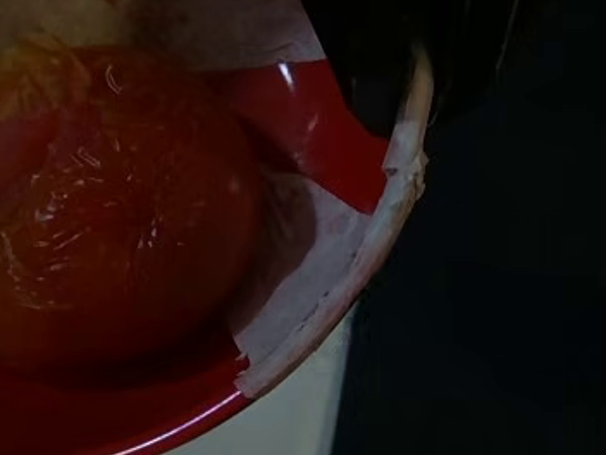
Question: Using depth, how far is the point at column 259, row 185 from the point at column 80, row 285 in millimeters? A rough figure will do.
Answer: 38

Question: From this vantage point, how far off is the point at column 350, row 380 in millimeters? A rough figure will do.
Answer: 625

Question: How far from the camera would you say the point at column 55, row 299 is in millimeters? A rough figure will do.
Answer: 116

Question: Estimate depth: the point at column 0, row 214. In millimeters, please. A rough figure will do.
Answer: 123

